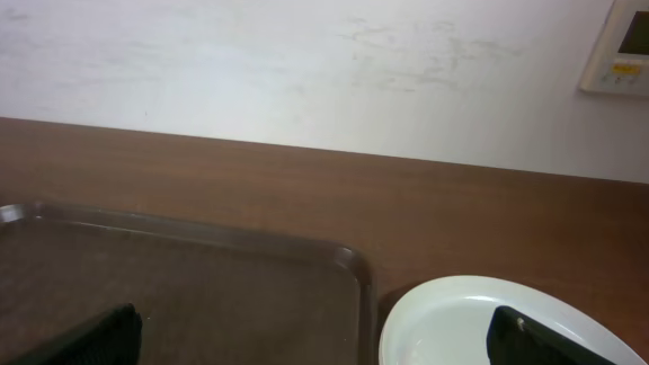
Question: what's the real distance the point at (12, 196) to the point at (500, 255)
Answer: 0.577 meters

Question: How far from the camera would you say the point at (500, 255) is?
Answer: 0.414 meters

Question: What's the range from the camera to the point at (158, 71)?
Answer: 0.587 meters

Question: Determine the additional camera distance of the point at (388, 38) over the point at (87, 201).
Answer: 0.118 meters

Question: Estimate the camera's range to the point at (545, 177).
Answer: 0.612 meters

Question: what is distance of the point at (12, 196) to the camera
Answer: 0.424 meters

